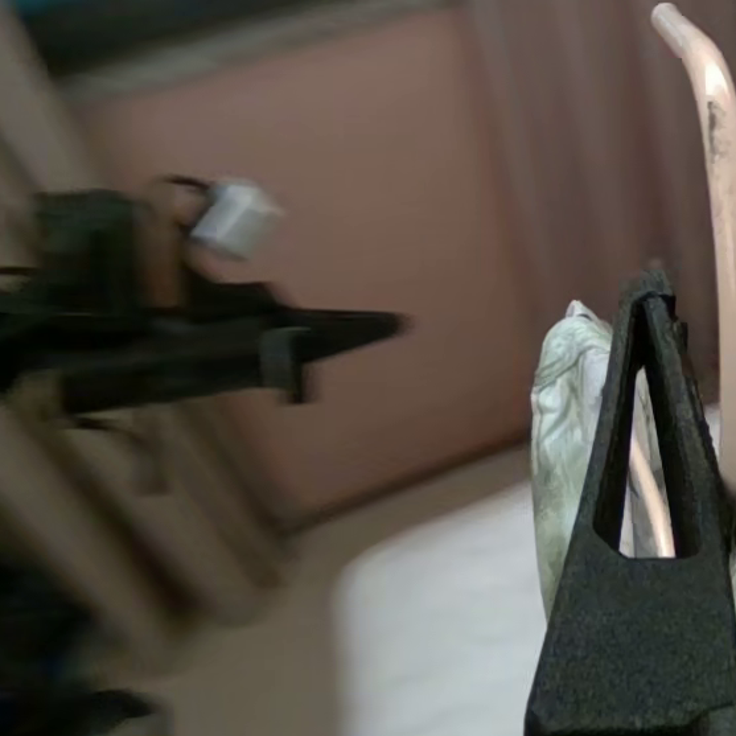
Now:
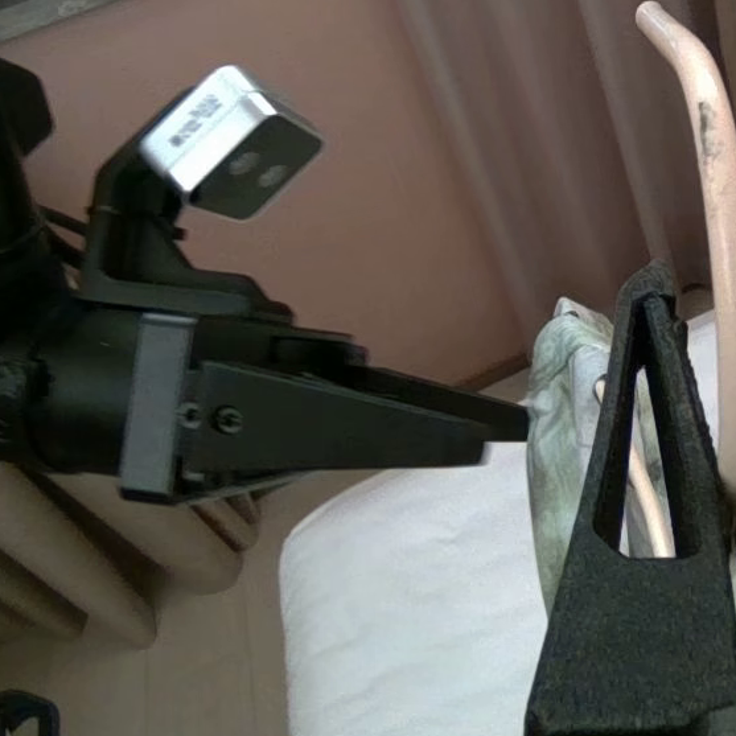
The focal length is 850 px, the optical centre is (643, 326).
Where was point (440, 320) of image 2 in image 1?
[488, 379]
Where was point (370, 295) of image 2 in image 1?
[426, 349]
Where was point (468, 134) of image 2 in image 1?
[536, 206]
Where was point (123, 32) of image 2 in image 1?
[239, 91]
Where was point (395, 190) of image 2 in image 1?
[462, 253]
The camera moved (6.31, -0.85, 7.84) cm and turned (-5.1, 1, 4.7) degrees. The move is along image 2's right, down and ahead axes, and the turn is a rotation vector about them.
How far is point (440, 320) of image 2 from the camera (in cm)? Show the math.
Same point in image 1: (488, 379)
Lens distortion: small
Corrected for the turn = (488, 379) rotated by (5.1, -1, -4.7) degrees = (475, 317)
Parallax in x = 475 - 440 = 35 px
Pixels from centre = 475 - 643 = -168 px
Depth = (focal length * move right - pixels from centre * move ahead) / parallax = (850 * 6.31 - (-168) * 7.84) / 35 = (5363.5 - (-1317.12)) / 35 = 6680.62 / 35 = 190.9 cm
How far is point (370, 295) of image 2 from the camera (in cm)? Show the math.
Same point in image 1: (426, 349)
Lens distortion: small
Corrected for the turn = (426, 349) rotated by (5.1, -1, -4.7) degrees = (410, 292)
Parallax in x = 410 - 370 = 40 px
Pixels from centre = 410 - 643 = -233 px
Depth = (focal length * move right - pixels from centre * move ahead) / parallax = (850 * 6.31 - (-233) * 7.84) / 40 = (5363.5 - (-1826.72)) / 40 = 7190.22 / 40 = 179.8 cm
